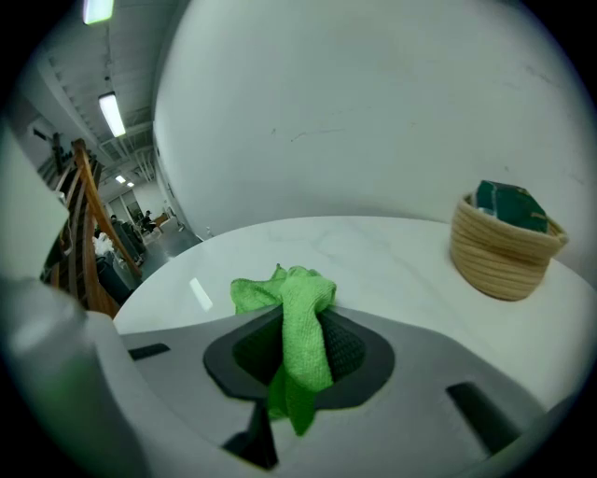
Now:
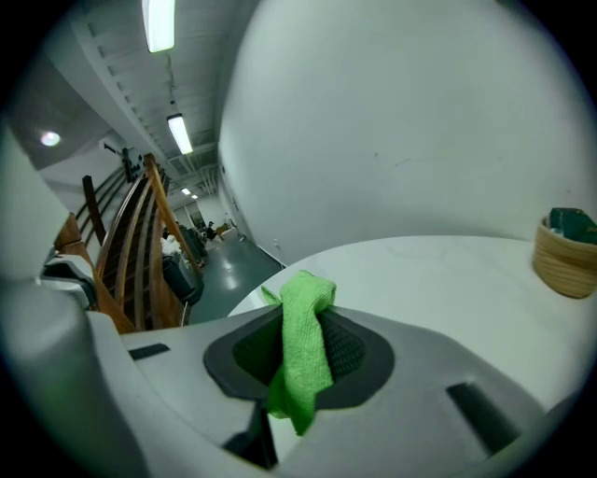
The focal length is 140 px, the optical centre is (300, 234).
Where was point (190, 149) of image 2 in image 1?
[123, 131]
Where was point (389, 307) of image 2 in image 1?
[232, 300]
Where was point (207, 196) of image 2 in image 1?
[144, 183]
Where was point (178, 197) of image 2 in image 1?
[113, 186]
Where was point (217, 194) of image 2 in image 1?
[155, 180]
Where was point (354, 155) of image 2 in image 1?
[255, 134]
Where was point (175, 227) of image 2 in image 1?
[107, 223]
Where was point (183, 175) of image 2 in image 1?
[117, 160]
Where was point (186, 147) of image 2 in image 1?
[118, 128]
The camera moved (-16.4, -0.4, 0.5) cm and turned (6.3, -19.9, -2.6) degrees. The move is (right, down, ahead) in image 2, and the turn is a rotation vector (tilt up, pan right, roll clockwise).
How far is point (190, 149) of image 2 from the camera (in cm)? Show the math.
Match in image 1: (123, 131)
Lens distortion: too large to triangulate
Estimated depth ≈ 198.1 cm
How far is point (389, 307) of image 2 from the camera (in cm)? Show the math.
Match in image 1: (232, 300)
Lens distortion: too large to triangulate
Estimated depth ≈ 17.1 cm
